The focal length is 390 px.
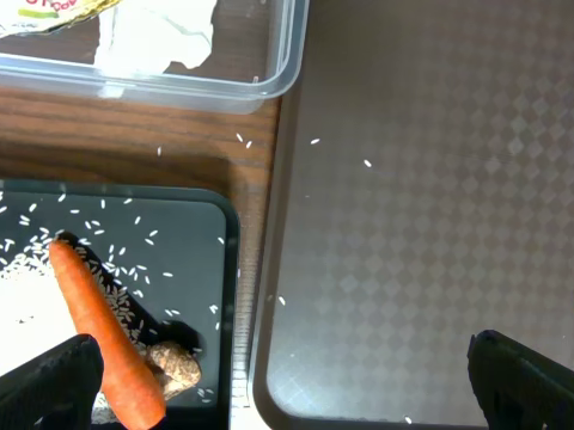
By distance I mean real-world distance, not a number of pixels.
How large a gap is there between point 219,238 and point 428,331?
0.602 ft

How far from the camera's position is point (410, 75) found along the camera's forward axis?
302 millimetres

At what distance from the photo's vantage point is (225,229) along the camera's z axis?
290 millimetres

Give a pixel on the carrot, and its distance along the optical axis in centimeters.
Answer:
[97, 323], 25.1 centimeters

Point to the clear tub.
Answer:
[258,83]

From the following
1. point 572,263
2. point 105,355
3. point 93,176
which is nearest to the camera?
point 105,355

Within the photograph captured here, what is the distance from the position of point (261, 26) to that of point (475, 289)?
26.7cm

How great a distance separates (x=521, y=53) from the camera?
313 mm

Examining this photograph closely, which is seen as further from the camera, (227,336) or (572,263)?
(572,263)

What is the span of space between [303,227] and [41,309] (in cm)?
19.8

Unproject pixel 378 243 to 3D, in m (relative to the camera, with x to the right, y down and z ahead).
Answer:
(0.072, 0.022, 0.305)

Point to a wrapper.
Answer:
(14, 10)

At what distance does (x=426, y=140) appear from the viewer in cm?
30.6

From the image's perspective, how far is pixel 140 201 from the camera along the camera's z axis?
28.0 centimetres

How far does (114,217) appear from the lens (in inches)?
10.97

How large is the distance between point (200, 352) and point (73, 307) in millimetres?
95

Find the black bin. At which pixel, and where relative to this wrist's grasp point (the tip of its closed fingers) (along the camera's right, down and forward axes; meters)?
(205, 258), offset (-0.060, -0.001, 0.193)

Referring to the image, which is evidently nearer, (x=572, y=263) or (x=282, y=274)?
(x=282, y=274)

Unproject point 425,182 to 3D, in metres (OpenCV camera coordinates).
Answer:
(0.109, -0.026, 0.307)

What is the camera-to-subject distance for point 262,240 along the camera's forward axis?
0.970 ft

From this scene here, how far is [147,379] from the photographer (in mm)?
250
